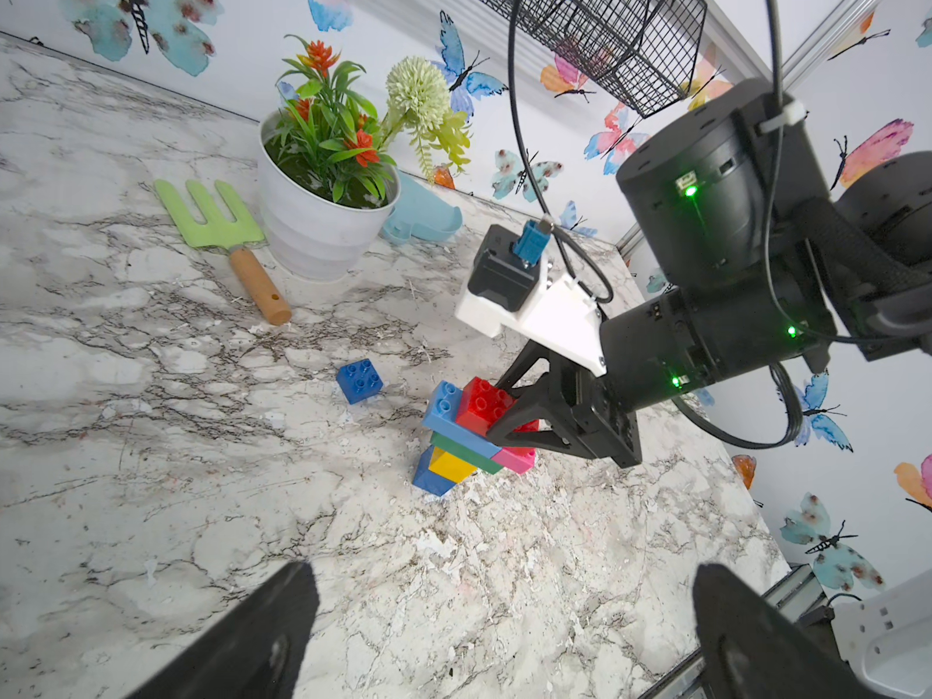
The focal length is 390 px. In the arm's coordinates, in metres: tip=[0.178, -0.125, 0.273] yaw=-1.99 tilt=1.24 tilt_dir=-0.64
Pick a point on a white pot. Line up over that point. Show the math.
White pot: at (318, 234)
Where the gripper would land: (294, 665)
Gap right in the image ≈ -0.087 m (measured parallel to the ground, though from here the point appears right of the landing spot)
Gap up in the image ≈ 0.302 m
Image right, in the arm's axes = (cos(yaw), sin(yaw)) = (cos(-1.99), sin(-1.99)) = (-0.407, -0.913)
Image up, in the arm's axes = (-sin(yaw), cos(yaw)) = (0.913, -0.407)
Move = gap right · image right + gap up · image up = -0.087 · (-0.407, -0.913) + 0.302 · (0.913, -0.407) = (0.311, -0.043) m
New position = tip + move = (0.178, -0.125) + (0.311, -0.043) = (0.489, -0.168) m
Length of the move = √(0.311² + (-0.043)²) = 0.314 m
Lined up already (within 0.02 m)? 0.314 ≥ 0.02, so no
